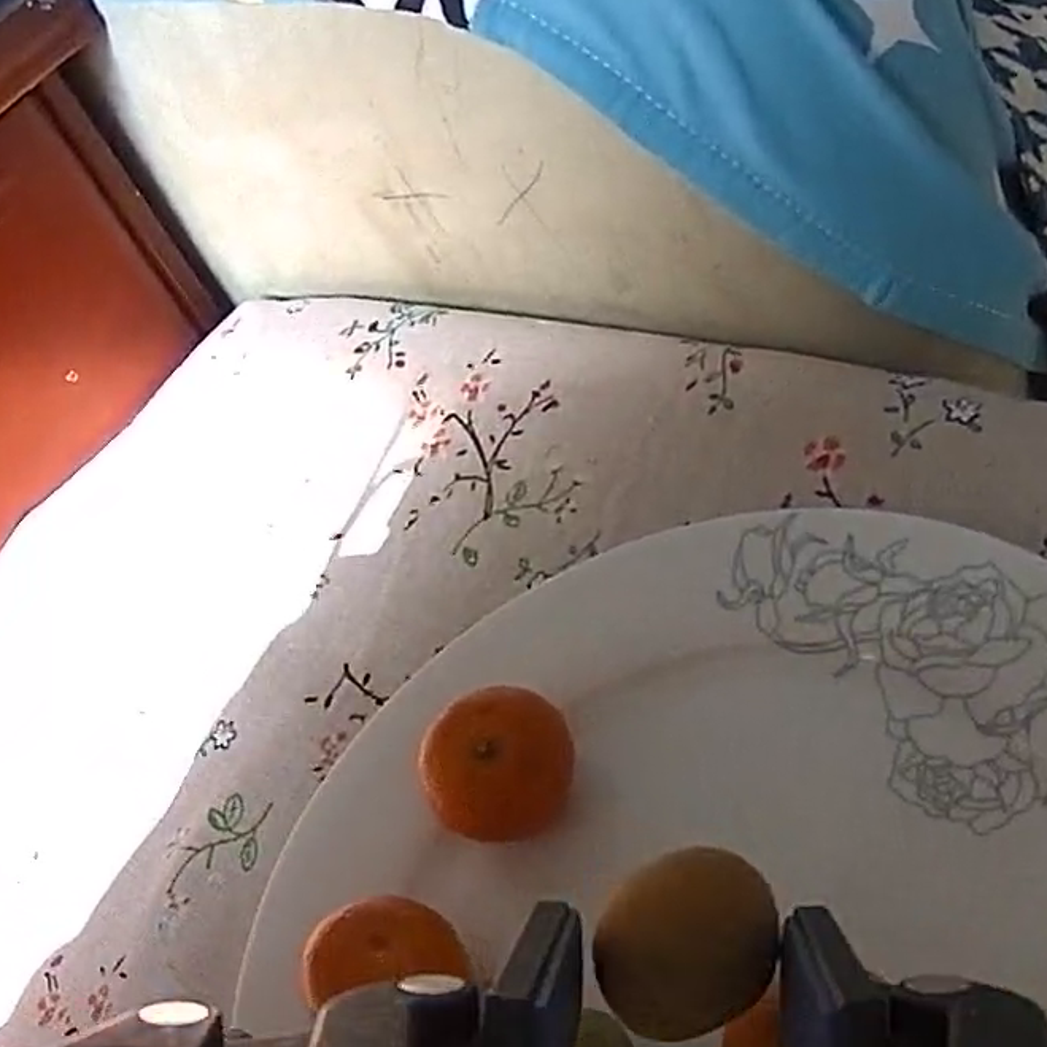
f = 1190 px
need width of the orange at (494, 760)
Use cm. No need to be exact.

about 3cm

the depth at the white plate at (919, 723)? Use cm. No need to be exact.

about 23cm

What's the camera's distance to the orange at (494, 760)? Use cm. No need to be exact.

about 23cm

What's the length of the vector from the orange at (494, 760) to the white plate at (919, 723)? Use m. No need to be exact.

about 0.08m

